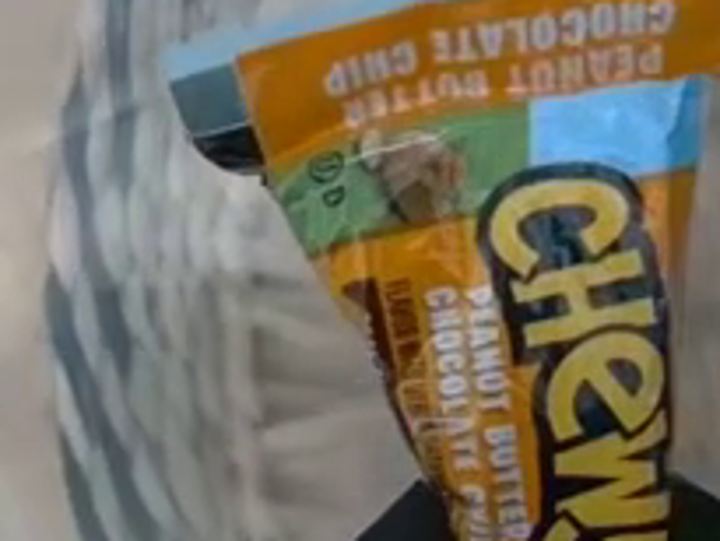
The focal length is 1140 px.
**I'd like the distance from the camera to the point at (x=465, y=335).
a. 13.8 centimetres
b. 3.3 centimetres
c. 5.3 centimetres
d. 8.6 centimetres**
d.

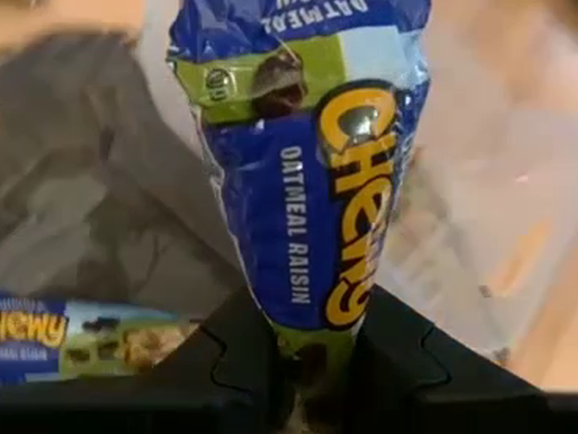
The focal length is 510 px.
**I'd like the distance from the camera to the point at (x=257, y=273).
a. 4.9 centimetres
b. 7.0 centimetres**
b.

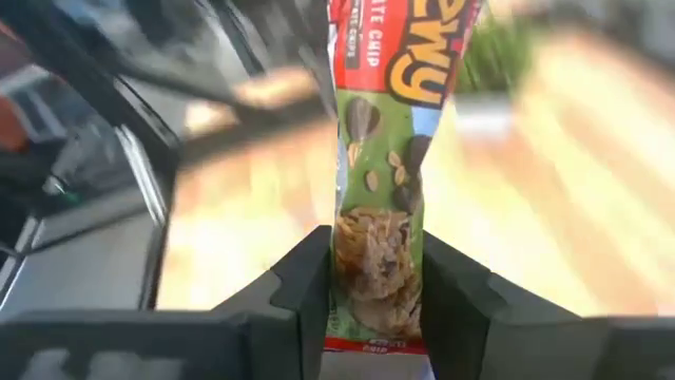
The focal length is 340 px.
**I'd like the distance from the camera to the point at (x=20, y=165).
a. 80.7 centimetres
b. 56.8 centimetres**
b.

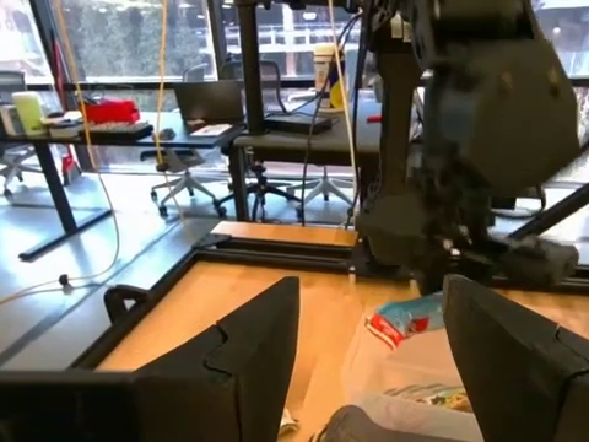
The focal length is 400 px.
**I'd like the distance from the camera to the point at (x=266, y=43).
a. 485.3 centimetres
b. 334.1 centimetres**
b.

